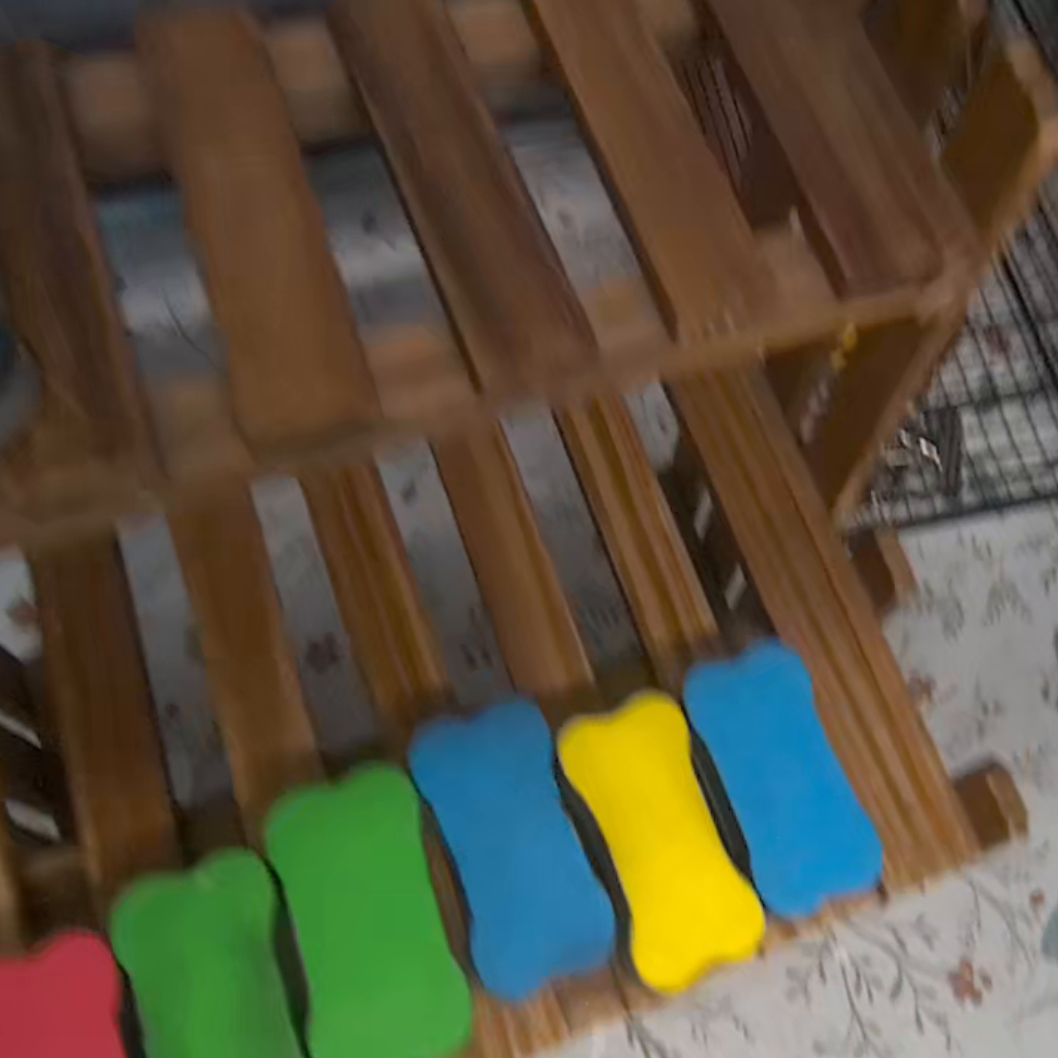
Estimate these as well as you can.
| the blue eraser near (751,696) width (cm) | 3 |
